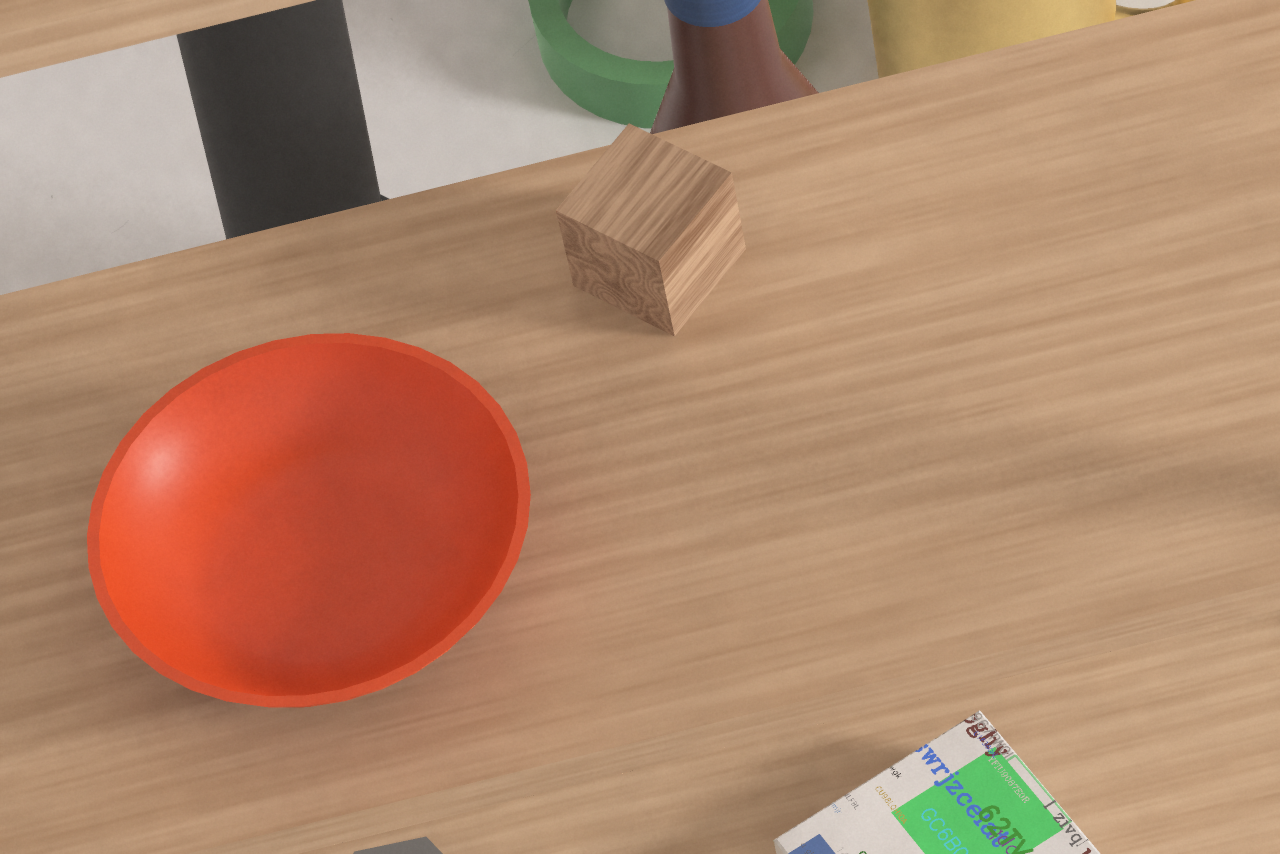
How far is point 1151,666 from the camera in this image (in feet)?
5.01

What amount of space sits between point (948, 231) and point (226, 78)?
224 mm

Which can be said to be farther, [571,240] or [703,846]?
[703,846]

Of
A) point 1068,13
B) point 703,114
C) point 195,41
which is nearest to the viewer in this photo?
point 195,41

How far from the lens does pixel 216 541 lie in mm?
1230

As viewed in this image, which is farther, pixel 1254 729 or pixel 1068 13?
pixel 1068 13

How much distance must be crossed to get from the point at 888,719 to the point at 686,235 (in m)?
0.33

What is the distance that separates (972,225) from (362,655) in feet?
0.63

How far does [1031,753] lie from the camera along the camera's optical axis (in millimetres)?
1515

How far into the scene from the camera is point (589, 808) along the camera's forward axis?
1.52 meters

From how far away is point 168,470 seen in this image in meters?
1.23

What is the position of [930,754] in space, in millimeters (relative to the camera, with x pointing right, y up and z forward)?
(87, -98, 1488)

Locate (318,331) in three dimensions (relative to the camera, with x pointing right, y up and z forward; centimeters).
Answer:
(-8.2, 2.4, 126.9)

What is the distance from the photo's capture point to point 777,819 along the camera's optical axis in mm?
1514

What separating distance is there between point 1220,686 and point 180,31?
644mm

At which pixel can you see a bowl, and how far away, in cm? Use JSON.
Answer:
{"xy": [308, 520], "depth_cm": 123.0}

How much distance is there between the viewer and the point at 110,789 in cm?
119.7

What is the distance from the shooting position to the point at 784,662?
1193 mm
